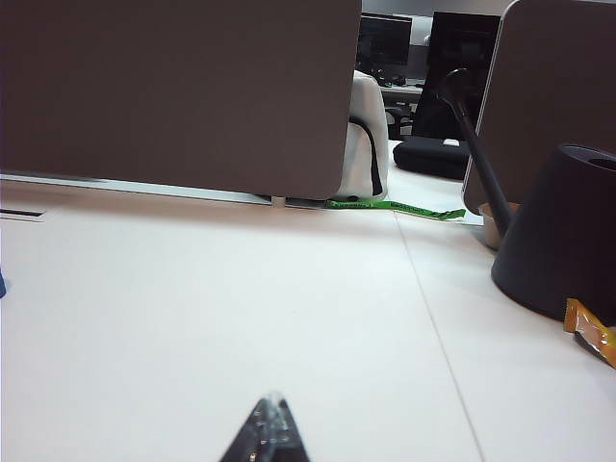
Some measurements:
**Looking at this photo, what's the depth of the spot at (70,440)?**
Approx. 28.6 centimetres

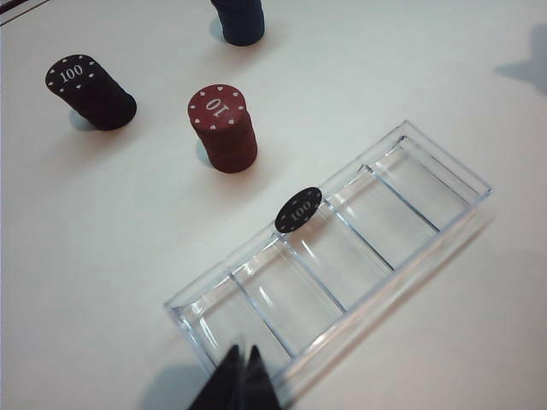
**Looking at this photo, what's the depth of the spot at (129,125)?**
Approx. 32.4 centimetres

